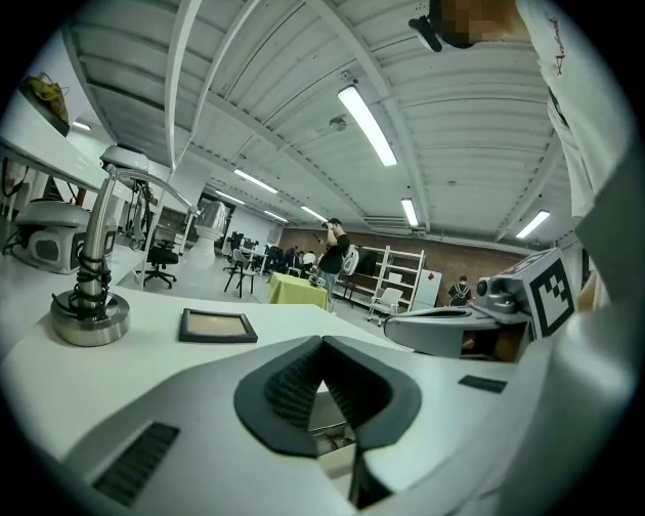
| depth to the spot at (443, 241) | 3.7 meters |
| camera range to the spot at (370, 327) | 2.9 meters |
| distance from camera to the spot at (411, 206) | 2.7 meters |
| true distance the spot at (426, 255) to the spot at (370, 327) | 2.8 meters |
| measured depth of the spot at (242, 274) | 2.5 meters |
